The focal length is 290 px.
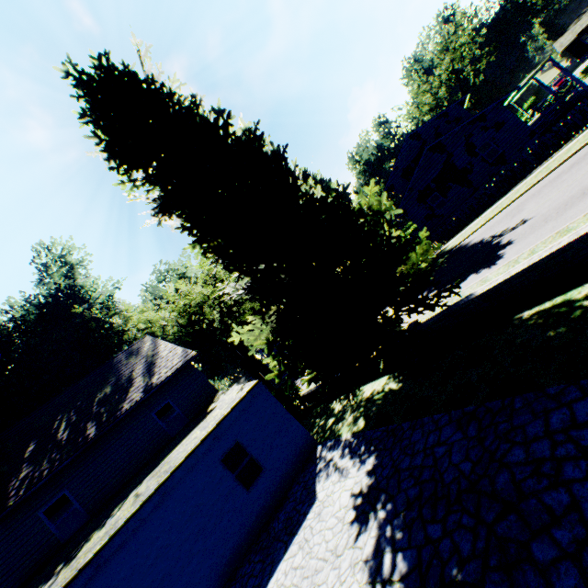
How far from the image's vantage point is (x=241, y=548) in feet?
30.8

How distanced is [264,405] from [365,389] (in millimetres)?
4225

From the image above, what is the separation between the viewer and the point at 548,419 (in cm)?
445

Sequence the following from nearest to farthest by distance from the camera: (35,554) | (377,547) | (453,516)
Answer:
(453,516), (377,547), (35,554)

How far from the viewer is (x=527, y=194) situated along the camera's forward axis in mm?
15336

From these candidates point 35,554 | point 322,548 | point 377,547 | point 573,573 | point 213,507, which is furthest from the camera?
point 35,554

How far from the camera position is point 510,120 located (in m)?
22.2

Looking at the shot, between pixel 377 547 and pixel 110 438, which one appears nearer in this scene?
pixel 377 547

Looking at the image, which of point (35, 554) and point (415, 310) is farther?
point (35, 554)

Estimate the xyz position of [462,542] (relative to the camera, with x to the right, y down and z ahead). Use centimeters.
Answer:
(233, 343, 406)

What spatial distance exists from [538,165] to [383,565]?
22166 mm

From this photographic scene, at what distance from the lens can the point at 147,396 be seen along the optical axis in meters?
14.5

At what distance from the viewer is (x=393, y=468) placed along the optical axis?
6.59 m

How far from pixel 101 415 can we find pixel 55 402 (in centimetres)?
514

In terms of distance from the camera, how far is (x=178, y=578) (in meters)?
8.52

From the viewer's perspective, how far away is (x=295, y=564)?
22.1ft

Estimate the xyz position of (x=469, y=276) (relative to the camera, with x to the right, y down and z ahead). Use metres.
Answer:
(7.59, -0.78, 12.74)

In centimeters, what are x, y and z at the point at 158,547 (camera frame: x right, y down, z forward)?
(-400, 748, 869)

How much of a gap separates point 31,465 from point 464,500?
16858 millimetres

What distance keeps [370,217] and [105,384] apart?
17155mm

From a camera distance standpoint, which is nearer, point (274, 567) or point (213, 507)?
point (274, 567)

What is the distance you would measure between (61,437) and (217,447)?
8.96 m

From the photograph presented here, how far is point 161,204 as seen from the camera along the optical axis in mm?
9672
